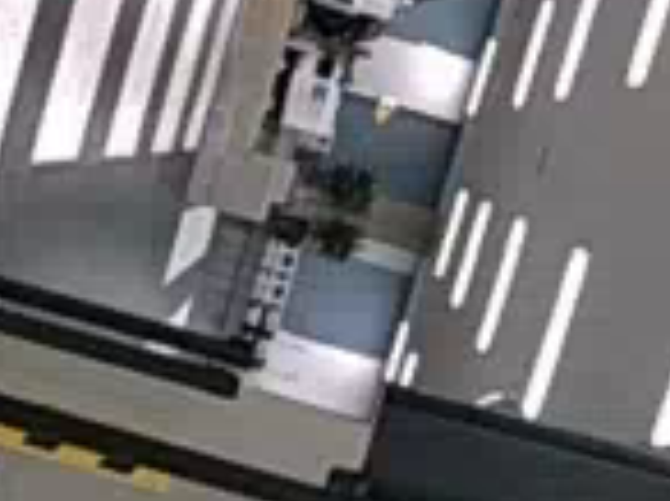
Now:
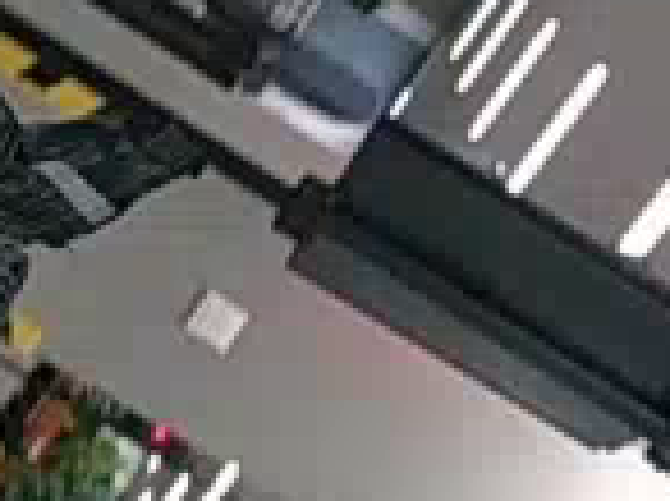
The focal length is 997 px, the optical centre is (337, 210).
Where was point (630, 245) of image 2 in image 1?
[667, 425]
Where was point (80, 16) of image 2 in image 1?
[66, 370]
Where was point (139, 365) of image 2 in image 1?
out of view
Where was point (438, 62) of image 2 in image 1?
[425, 286]
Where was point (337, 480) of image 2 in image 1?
out of view
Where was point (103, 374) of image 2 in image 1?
out of view
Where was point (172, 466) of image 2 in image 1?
out of view
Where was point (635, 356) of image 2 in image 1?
out of view
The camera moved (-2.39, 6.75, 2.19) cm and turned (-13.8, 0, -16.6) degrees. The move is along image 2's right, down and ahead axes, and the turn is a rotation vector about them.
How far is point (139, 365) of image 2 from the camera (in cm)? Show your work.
Same point in image 1: out of view, so can't triangulate
Estimated depth ≈ 244.6 cm
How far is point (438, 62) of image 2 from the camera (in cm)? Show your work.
Same point in image 1: (425, 286)
Lens distortion: small
Without the rotation = (425, 286) rotated by (13.8, 0, 16.6) degrees = (435, 70)
Disparity in y = 70 - 62 = 8 px, too small to triangulate
Estimated depth ≈ 925.5 cm
